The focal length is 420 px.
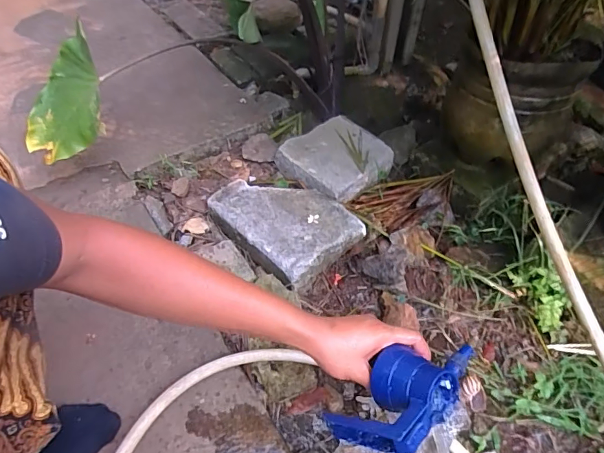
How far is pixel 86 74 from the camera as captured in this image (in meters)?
0.805

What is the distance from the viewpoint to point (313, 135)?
98.9cm

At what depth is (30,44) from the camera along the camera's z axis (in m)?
1.370

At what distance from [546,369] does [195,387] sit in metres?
0.553

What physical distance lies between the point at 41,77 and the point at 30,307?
1.074 metres

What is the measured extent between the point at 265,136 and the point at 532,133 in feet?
1.880

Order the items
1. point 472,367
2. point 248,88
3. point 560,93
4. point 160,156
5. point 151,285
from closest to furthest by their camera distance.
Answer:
point 151,285
point 472,367
point 560,93
point 160,156
point 248,88

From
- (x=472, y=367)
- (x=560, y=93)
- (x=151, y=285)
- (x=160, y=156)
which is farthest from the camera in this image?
(x=160, y=156)

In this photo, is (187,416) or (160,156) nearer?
(187,416)

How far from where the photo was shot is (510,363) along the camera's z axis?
27.50 inches

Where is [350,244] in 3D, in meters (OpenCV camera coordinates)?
(0.095, 0.035, 0.825)

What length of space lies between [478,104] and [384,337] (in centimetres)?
56.9

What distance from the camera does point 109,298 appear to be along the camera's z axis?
0.391m

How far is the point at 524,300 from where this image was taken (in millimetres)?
745

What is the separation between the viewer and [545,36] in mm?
766

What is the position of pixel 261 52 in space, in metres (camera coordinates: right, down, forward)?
(-0.123, -0.528, 1.258)

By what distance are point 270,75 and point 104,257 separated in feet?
3.215

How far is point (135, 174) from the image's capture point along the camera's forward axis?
3.071 ft

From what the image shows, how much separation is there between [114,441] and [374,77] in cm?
107.4

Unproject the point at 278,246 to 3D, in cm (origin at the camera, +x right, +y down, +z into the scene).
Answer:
(-4.4, 3.7, 77.7)

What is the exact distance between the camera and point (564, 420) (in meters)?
0.620

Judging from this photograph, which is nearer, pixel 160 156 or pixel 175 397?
pixel 175 397
